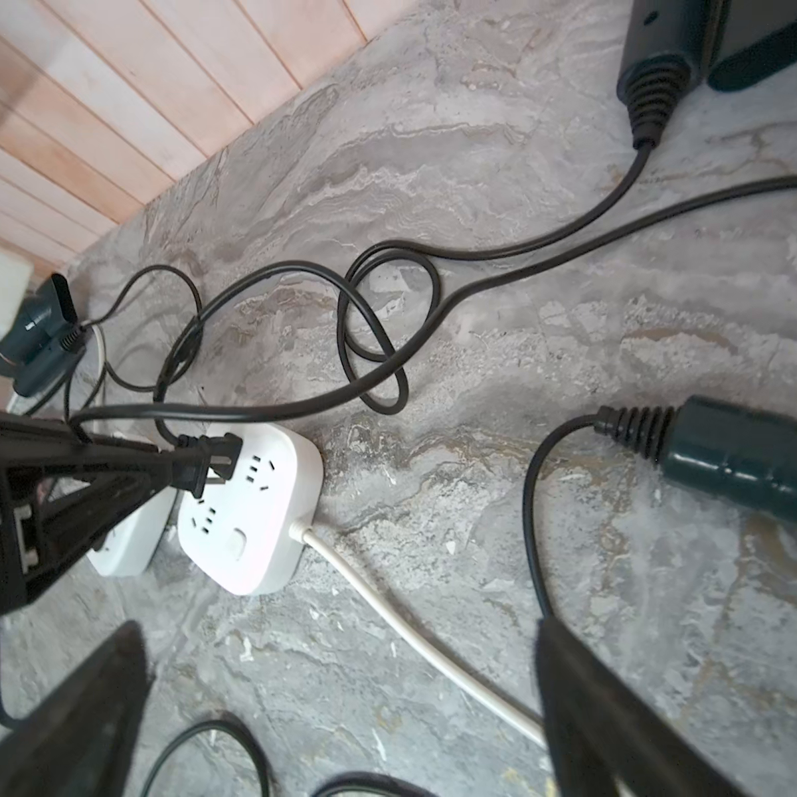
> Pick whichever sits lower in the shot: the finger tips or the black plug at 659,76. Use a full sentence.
In the shot, the finger tips appear lower than the black plug at 659,76.
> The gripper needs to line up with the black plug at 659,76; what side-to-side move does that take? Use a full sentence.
Relative to the jaws, the side-to-side position of the black plug at 659,76 is 0.141 metres right.
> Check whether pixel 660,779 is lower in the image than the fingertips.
Yes.
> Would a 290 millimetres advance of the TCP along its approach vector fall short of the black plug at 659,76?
no
